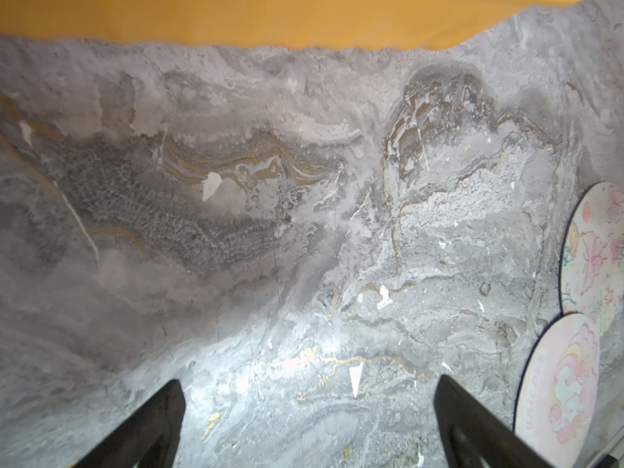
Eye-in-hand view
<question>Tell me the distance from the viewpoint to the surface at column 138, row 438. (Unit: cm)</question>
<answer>6.9 centimetres</answer>
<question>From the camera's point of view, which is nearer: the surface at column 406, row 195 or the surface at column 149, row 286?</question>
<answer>The surface at column 149, row 286</answer>
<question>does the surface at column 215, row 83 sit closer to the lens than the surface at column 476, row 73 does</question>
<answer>Yes</answer>
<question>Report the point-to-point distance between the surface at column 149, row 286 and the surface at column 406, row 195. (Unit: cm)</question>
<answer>14.6 centimetres</answer>
